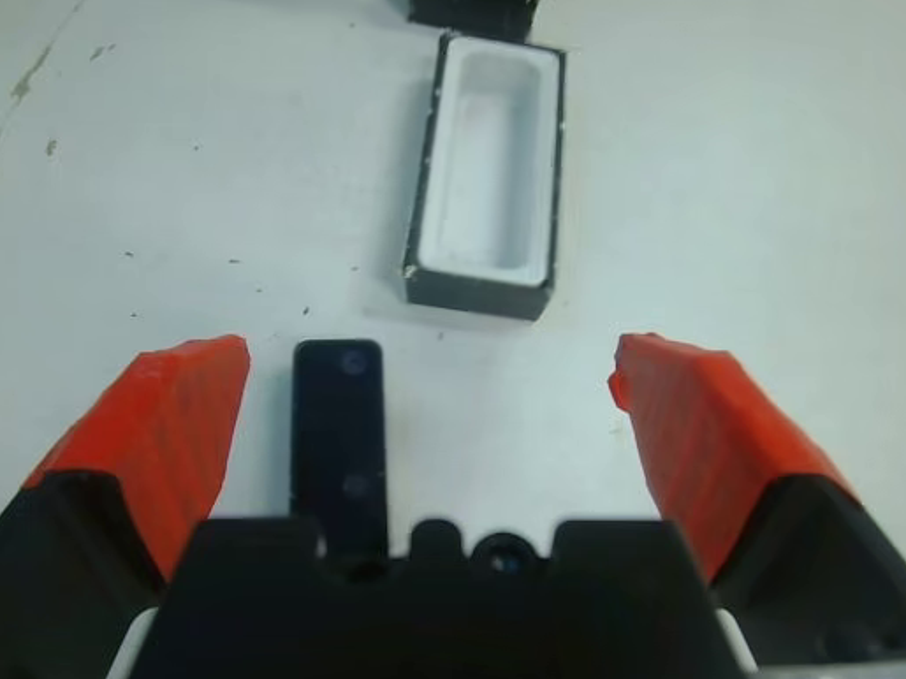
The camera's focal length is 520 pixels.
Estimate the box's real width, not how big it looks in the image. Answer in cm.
4.9 cm
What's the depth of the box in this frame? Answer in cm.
18.0 cm
